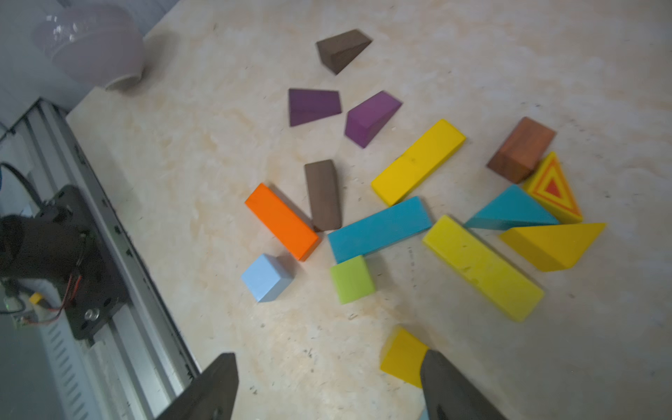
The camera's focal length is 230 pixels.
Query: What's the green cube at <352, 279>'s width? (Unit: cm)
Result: 3.0 centimeters.
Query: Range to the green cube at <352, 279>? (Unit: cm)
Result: 19.0 centimeters.
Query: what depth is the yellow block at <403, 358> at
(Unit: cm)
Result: 16.4 centimeters.
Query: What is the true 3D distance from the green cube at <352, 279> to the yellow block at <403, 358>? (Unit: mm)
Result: 62 millimeters.
